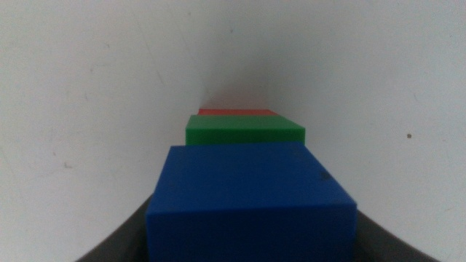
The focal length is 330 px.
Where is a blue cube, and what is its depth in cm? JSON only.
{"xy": [250, 204], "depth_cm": 9.7}
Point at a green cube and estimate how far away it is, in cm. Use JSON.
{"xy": [211, 129], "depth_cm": 15.3}
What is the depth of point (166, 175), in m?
0.118
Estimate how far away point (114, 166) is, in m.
0.231
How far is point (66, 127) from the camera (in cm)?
22.4
